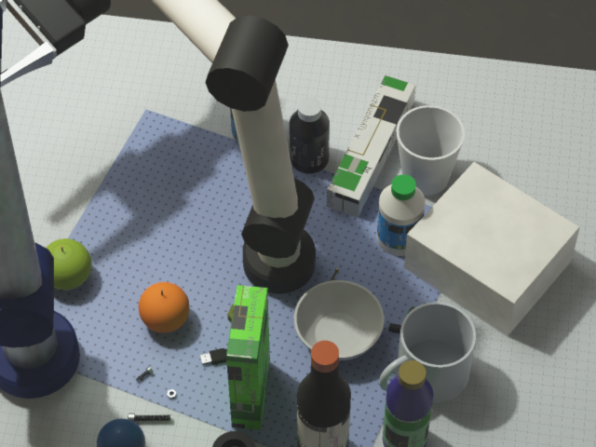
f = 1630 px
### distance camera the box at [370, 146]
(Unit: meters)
~2.13 m

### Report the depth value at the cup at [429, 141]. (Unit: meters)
~2.14 m

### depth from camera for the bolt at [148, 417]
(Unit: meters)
~1.94 m

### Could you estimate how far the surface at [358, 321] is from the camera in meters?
~2.02 m

